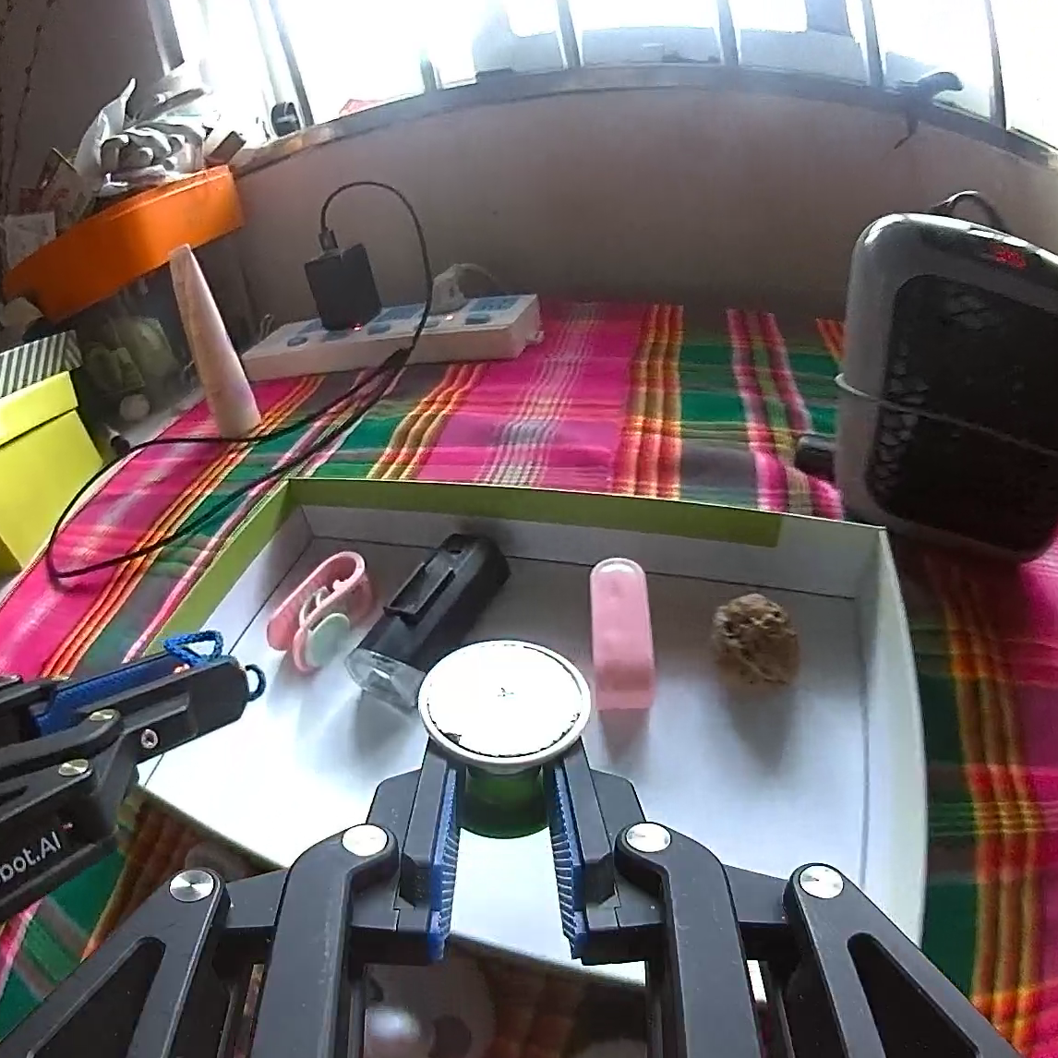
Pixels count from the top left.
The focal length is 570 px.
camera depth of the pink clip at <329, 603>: 20 cm
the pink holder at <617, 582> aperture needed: 2 cm
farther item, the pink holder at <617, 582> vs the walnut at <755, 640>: the pink holder
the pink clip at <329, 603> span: 4 cm
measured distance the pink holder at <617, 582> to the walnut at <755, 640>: 5 cm
